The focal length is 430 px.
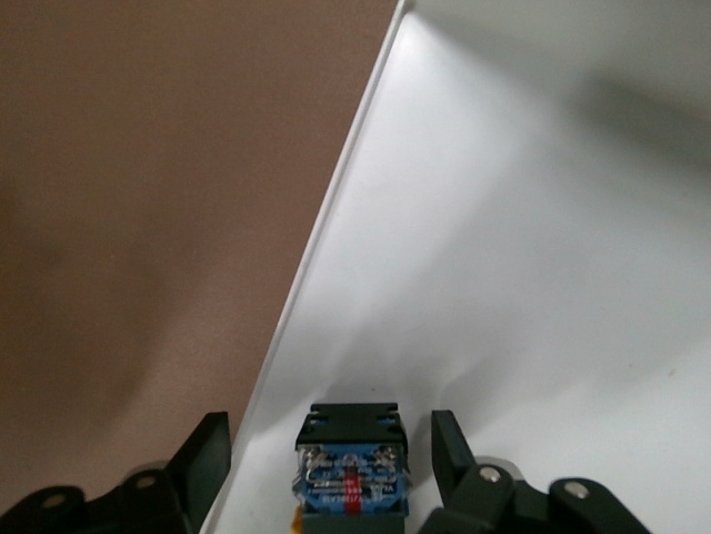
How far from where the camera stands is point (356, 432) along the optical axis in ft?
0.53

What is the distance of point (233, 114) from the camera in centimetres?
22.5

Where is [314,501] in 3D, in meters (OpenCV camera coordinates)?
(-0.014, 0.078, 0.143)

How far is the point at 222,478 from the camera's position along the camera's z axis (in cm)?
14.6

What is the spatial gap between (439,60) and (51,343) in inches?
10.22

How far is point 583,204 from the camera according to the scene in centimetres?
18.1

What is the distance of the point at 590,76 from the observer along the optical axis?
17.5cm

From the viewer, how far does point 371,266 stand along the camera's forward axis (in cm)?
18.8

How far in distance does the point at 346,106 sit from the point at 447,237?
91 mm

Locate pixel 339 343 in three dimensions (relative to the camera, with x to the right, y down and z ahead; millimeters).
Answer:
(-8, 33, 194)

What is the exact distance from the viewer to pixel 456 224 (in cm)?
18.4

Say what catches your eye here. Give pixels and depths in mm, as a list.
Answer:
- button (352,493): 145 mm

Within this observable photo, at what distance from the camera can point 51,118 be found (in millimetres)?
229

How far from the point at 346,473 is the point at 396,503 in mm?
19

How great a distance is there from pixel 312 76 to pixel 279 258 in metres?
0.10

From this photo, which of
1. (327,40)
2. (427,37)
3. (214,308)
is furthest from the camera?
(214,308)

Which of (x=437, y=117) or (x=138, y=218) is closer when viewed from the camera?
(x=437, y=117)
